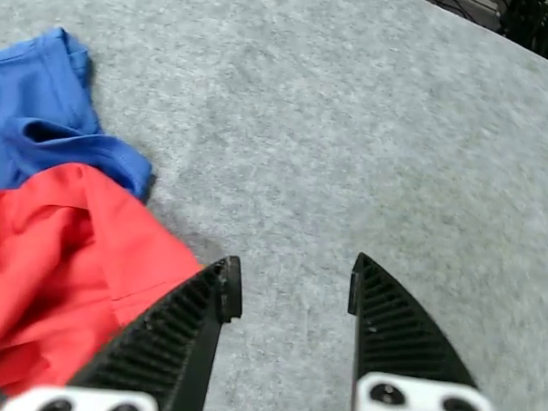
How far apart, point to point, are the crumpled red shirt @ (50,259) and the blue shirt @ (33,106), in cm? 11.3cm
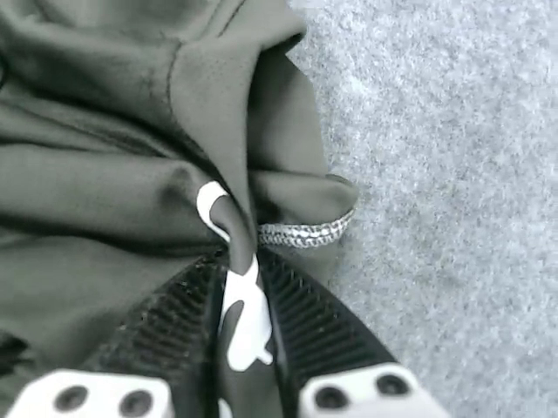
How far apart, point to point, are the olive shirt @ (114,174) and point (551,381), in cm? 19.3cm
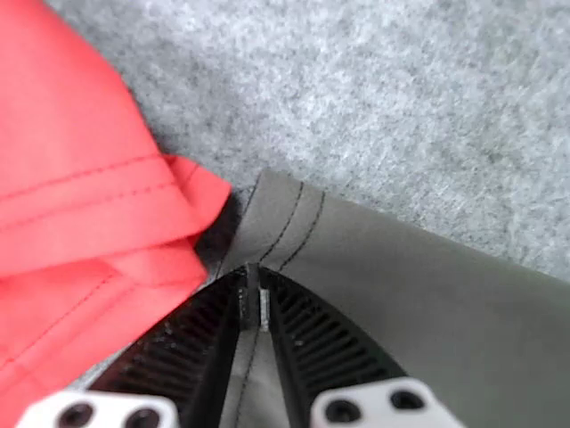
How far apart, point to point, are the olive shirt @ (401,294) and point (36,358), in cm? 10.6cm
